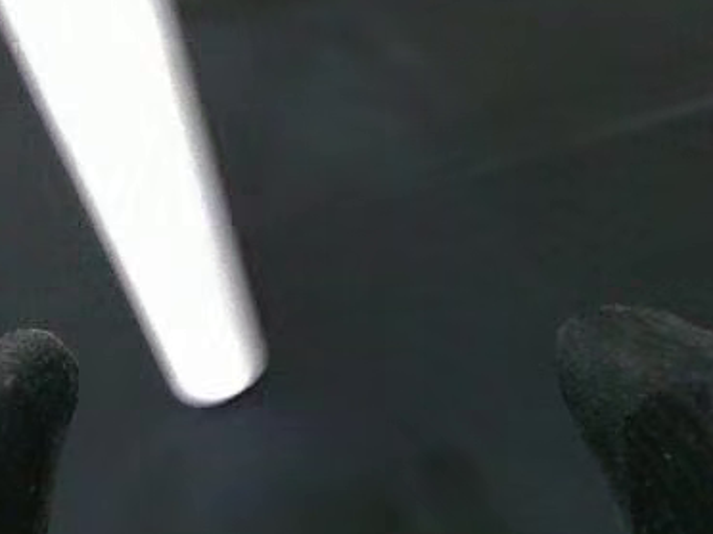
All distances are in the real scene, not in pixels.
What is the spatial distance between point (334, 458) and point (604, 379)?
0.12 m

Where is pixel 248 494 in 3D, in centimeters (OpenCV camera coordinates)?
(-2.7, 5.8, 19.9)

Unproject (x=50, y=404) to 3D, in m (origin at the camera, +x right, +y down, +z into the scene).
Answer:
(-0.035, 0.016, 0.089)

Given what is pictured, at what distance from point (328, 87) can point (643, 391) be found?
0.27m

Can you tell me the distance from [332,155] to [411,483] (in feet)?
0.46

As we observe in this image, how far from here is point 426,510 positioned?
195 millimetres

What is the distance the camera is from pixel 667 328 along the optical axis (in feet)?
0.30

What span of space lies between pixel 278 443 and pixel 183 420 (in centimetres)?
2.8

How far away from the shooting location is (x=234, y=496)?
199 mm

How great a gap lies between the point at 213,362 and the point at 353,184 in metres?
0.11

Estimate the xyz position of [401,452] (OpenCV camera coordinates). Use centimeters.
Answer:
(1.2, 4.8, 20.8)

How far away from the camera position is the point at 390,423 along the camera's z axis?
21.4cm

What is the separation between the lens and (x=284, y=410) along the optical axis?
0.22 meters

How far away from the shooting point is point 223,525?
192 millimetres

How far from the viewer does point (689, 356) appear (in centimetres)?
8.4

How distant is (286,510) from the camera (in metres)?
0.20

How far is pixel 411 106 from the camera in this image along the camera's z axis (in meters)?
0.32
